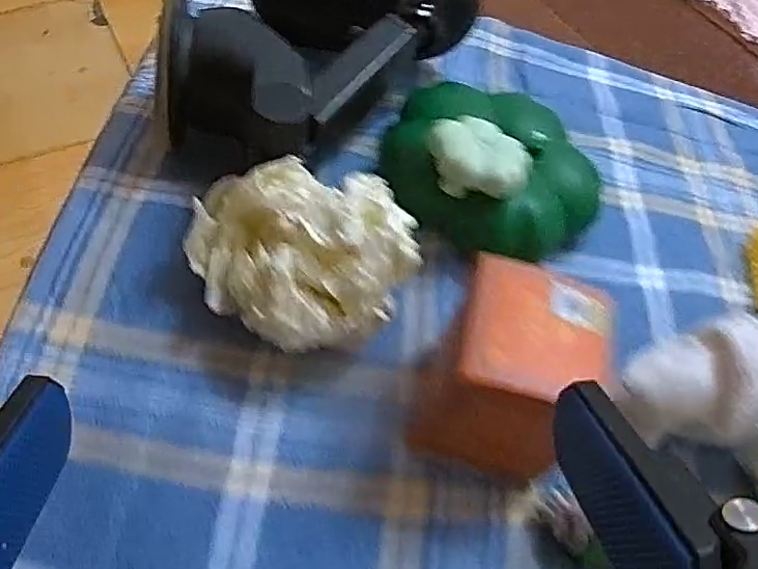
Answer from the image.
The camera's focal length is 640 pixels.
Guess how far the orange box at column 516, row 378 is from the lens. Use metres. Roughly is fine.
0.15 m

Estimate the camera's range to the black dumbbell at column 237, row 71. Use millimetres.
226 mm

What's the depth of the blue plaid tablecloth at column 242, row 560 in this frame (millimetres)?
158 mm

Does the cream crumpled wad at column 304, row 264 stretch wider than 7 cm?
no

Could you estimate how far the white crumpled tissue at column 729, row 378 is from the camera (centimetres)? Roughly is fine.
17 cm

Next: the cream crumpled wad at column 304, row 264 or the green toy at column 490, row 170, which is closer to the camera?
the cream crumpled wad

